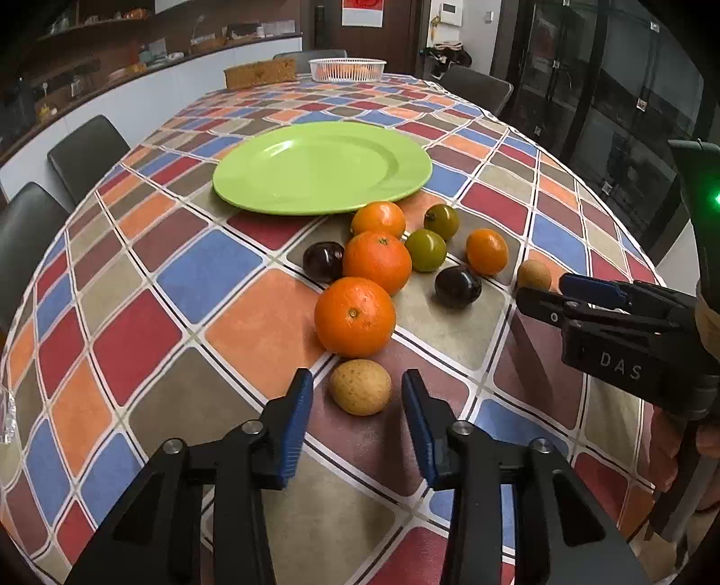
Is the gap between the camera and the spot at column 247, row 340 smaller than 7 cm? No
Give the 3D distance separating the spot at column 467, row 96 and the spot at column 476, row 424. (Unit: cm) 88.6 cm
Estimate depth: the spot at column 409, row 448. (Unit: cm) 11.8 cm
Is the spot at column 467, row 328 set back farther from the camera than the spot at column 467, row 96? No
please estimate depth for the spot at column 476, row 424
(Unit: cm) 12.5 cm
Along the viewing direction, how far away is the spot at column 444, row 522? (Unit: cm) 9.6 cm
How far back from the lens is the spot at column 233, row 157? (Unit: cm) 25.3 cm
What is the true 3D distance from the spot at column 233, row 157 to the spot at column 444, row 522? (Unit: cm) 35.7 cm
